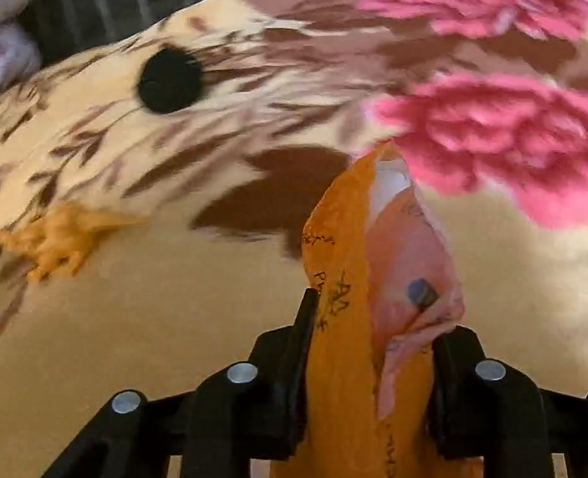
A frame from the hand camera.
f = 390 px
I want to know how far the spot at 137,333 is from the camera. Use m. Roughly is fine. 0.18 m
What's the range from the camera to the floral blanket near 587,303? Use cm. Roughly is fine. 13 cm
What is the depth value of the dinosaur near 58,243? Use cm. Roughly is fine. 22 cm
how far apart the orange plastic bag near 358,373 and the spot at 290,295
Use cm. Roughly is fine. 10 cm
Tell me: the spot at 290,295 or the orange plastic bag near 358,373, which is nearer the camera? The orange plastic bag near 358,373
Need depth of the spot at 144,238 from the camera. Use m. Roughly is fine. 0.23 m
